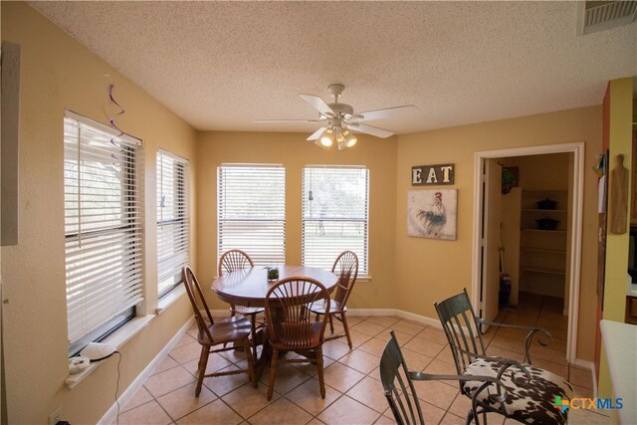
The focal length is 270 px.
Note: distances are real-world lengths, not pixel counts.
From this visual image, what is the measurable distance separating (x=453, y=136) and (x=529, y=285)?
3.38 meters

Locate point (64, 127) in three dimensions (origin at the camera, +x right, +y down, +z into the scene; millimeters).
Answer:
(-1494, -497, 1614)

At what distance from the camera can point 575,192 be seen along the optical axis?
2688 mm

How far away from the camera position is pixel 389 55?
5.81 ft

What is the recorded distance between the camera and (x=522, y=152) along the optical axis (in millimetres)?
2979

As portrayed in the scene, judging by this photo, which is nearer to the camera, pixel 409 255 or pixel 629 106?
pixel 629 106

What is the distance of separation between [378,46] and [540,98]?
5.91ft

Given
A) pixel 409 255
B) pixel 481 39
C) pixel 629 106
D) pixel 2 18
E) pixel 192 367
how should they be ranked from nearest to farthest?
1. pixel 2 18
2. pixel 481 39
3. pixel 629 106
4. pixel 192 367
5. pixel 409 255

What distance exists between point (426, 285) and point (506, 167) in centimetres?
254

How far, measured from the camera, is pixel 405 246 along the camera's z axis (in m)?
3.79

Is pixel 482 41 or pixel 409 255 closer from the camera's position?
pixel 482 41

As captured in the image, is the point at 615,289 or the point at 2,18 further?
the point at 615,289

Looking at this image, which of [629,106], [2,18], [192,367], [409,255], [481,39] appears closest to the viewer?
[2,18]

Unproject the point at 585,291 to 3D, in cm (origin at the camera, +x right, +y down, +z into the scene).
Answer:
(255, 75, 262)

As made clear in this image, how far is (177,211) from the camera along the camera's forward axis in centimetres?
323

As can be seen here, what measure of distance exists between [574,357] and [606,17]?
2.94m

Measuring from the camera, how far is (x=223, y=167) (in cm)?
376

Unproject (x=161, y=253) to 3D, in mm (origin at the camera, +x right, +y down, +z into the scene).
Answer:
(-1618, 421, 2836)

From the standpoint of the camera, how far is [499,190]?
3727 mm

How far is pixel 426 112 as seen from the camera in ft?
9.50

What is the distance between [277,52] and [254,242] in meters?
2.57

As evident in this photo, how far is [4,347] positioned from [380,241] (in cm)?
350

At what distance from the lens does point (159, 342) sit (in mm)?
2686
